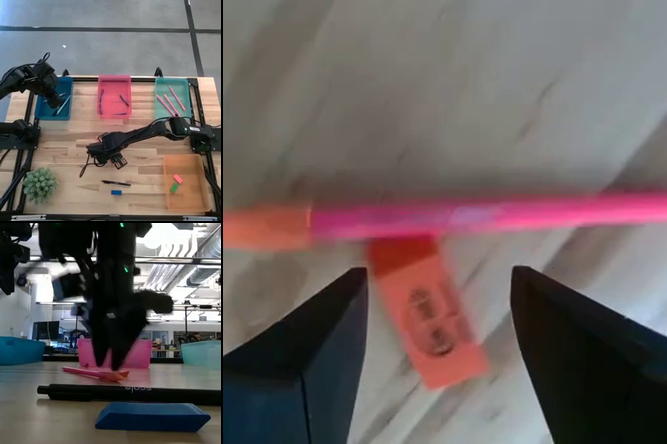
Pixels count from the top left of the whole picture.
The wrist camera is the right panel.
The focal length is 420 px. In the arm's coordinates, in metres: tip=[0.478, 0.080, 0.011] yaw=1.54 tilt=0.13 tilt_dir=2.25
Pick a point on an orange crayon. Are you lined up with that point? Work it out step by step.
Orange crayon: pixel (425, 310)
Spot straight below the gripper: (438, 268)
Offset right in the image ≈ -0.005 m
Offset up in the image ≈ -0.013 m
Image right, in the arm's axes = (cos(yaw), sin(yaw)) = (cos(1.54), sin(1.54)) = (0.031, 1.000)
Image up, in the arm's axes = (-sin(yaw), cos(yaw)) = (-1.000, 0.031)
Move = offset right · image right + offset up · image up = -0.005 · (0.031, 1.000) + (-0.013) · (-1.000, 0.031) = (0.013, -0.005) m
Target = tip + move = (0.478, 0.080) + (0.013, -0.005) = (0.491, 0.075) m
Length of the move = √(0.013² + (-0.005)²) = 0.014 m
Lined up (within 0.02 m)? 0.014 < 0.02, so yes
